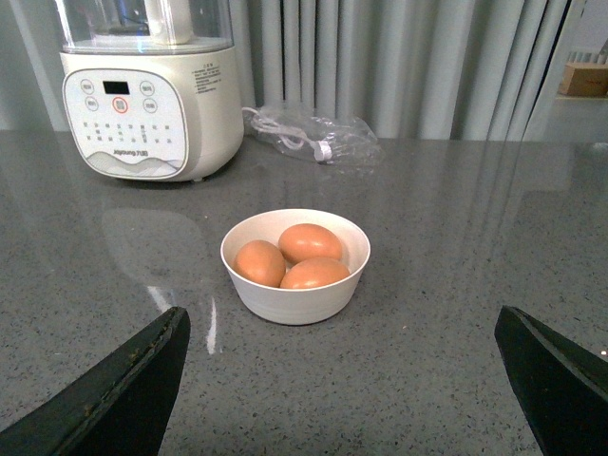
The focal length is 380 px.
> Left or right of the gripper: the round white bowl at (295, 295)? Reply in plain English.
In this image, the round white bowl at (295, 295) sits on the gripper's left.
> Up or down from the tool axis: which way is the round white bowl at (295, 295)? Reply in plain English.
In the tool frame, pointing straight at the round white bowl at (295, 295) requires the gripper to move down.
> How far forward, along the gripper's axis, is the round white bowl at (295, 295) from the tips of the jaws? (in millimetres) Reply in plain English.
Counting only the direction the gripper points, the round white bowl at (295, 295) is ahead of the jaw tips by 126 millimetres.
